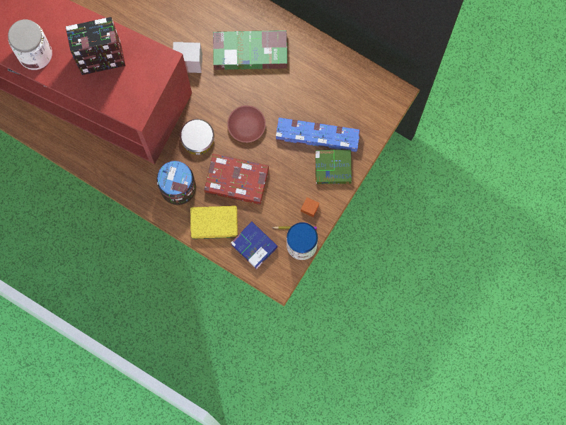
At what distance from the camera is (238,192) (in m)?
3.381

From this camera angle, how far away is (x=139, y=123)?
3.119m

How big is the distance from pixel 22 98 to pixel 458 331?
4.759 feet

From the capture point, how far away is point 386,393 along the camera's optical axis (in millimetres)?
4020

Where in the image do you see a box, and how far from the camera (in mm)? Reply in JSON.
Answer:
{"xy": [250, 49], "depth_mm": 3443}

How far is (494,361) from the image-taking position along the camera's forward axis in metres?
4.037

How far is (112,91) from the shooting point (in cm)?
313.4

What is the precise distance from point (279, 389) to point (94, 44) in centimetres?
141.8

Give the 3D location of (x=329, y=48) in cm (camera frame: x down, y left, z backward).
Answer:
(-41.2, -11.6, -348.6)

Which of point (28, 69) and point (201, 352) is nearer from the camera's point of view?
point (28, 69)

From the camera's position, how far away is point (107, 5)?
138.19 inches

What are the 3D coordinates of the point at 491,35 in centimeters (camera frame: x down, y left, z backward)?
(-54.1, -63.6, -423.1)

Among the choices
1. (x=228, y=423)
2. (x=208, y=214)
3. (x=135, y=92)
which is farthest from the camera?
(x=228, y=423)

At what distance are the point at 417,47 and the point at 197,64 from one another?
540mm

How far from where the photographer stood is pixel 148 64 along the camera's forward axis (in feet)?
10.323

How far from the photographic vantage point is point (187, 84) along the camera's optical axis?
3365 millimetres

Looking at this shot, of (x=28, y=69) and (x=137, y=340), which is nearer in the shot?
(x=28, y=69)

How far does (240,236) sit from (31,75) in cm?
63.4
